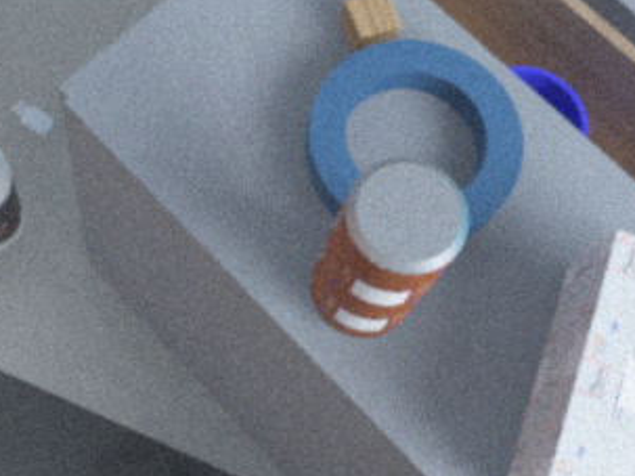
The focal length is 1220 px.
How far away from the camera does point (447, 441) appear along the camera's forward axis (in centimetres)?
64.4

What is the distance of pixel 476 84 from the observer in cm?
67.9

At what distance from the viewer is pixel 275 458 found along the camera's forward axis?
37.19 inches

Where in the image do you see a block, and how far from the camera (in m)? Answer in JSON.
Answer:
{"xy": [369, 19], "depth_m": 0.683}

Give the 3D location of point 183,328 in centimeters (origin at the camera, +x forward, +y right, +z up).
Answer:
(86.7, -9.5, -6.4)

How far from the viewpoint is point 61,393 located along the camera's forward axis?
0.959 metres

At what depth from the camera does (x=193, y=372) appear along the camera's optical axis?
96.2 cm

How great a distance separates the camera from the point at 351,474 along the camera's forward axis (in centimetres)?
77.5

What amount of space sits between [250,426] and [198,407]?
0.057 meters

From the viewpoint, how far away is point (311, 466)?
85.7 centimetres

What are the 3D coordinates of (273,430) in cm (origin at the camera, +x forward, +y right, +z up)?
(87.4, -3.2, -13.5)

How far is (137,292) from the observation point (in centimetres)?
91.2
